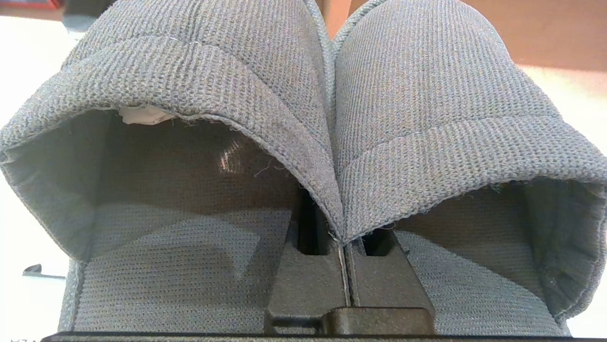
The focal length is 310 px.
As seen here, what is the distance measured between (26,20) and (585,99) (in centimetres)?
143.4

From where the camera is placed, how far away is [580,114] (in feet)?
2.636

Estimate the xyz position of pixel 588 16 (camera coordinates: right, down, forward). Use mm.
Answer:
(855, -463, 912)

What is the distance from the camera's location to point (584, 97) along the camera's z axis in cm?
82.2

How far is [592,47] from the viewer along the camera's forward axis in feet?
2.884

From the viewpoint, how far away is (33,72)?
0.756 metres

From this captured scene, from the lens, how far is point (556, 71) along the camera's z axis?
0.847 meters

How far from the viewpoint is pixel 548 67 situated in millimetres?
851

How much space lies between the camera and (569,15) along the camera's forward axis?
0.912 m

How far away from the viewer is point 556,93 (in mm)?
822

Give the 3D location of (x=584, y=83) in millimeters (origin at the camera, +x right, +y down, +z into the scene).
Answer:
(777, -241, 837)

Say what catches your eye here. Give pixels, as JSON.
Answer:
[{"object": "slippers", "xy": [304, 94]}]
